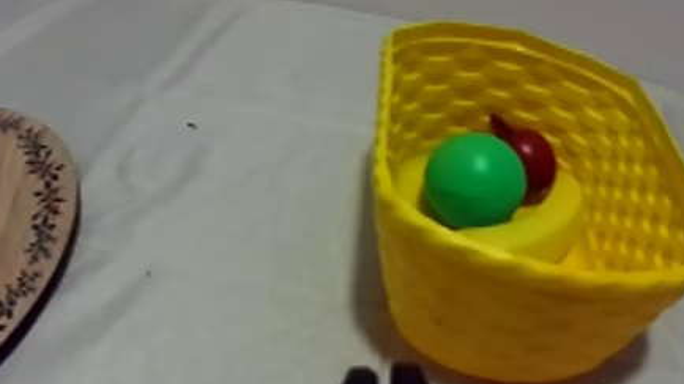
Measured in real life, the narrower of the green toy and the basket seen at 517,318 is the green toy.
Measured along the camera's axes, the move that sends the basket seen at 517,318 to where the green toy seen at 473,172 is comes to 0.4 in left, 3.0 in up and 3.8 in forward.
